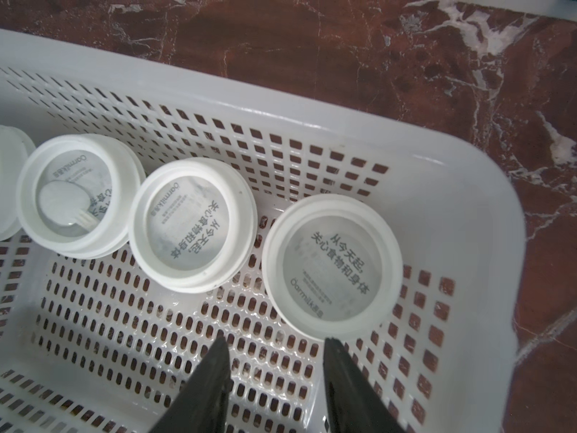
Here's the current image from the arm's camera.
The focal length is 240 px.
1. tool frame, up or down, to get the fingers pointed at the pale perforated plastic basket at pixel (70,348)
down
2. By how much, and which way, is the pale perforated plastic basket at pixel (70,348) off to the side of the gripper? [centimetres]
left 18.7 cm
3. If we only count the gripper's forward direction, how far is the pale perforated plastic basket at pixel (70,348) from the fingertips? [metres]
about 0.082 m
